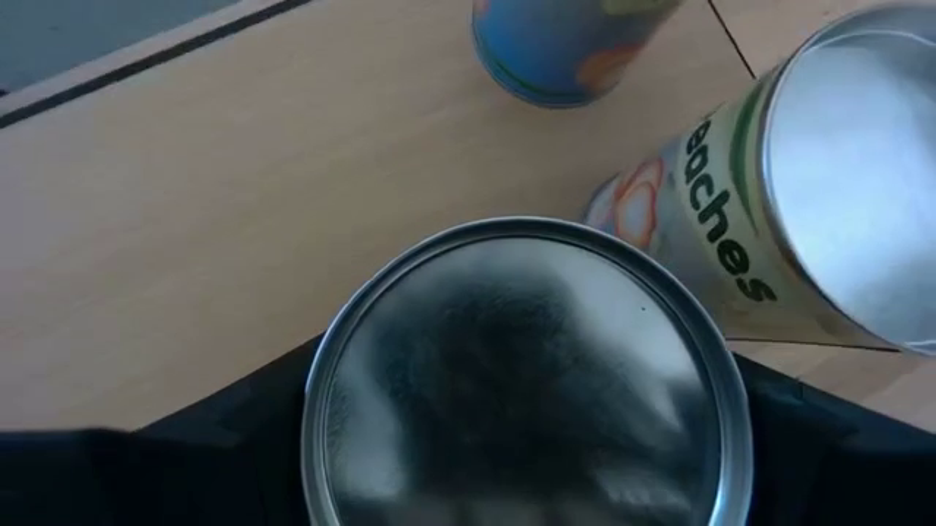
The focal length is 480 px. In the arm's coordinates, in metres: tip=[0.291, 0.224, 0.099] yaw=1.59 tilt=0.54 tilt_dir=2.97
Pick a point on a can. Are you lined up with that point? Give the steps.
Can: at (778, 206)
Spot straight below the gripper: (515, 350)
Gap right in the image ≈ 0.041 m
Gap up in the image ≈ 0.024 m
Image right, in the arm's axes = (cos(yaw), sin(yaw)) = (cos(1.59), sin(1.59)) = (-0.019, 1.000)
Image up, in the arm's axes = (-sin(yaw), cos(yaw)) = (-1.000, -0.019)
Move = gap right × image right + gap up × image up = 0.041 × (-0.019, 1.000) + 0.024 × (-1.000, -0.019) = (-0.025, 0.041) m
New position = tip + move = (0.291, 0.224) + (-0.025, 0.041) = (0.266, 0.265) m
Distance to move = √((-0.025)² + 0.041²) = 0.048 m
Lined up (within 0.02 m)? 0.048 ≥ 0.02, so no
